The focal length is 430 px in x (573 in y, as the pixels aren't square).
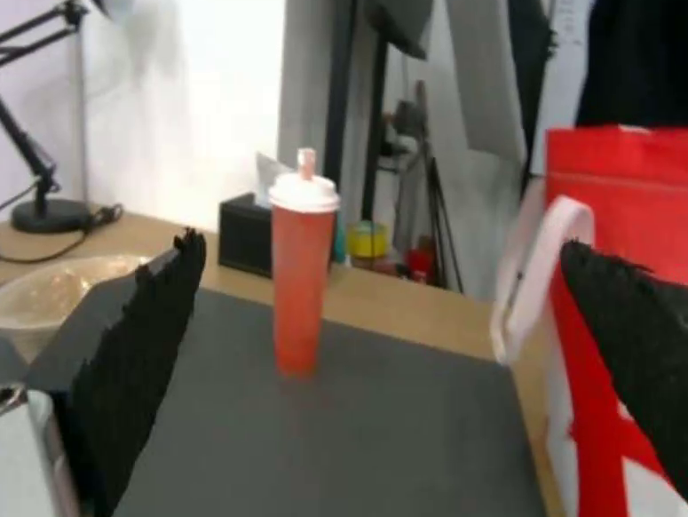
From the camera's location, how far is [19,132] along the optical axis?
0.910m

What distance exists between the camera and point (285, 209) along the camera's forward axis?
507mm

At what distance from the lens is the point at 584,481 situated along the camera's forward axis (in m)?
0.324

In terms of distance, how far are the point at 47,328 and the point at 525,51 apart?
185.0 centimetres

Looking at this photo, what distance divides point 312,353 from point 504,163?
268.5 centimetres

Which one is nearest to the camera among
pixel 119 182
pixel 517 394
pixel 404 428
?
pixel 404 428

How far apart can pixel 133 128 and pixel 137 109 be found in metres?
0.036

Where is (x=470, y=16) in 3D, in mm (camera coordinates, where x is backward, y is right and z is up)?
(-1809, 540, 770)

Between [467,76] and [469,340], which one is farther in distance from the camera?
[467,76]

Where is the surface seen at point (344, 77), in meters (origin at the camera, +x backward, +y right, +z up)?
(-1.022, 0.001, 0.321)

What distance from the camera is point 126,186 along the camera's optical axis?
42.70 inches

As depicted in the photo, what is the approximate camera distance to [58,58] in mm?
1036

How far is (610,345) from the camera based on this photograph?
10.5 centimetres

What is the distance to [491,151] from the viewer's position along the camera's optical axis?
78.23 inches

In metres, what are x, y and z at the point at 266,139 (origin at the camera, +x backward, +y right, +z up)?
(-0.963, -0.171, 0.198)

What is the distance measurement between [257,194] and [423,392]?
0.470 meters

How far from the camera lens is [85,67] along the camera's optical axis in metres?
1.059

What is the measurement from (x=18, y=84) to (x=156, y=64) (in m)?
0.376

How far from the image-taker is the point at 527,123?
183.1 cm

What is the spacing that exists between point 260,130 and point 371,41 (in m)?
0.644

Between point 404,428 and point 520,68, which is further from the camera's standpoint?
point 520,68

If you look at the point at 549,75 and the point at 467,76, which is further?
the point at 549,75

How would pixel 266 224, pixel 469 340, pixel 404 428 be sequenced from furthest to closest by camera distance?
1. pixel 266 224
2. pixel 469 340
3. pixel 404 428
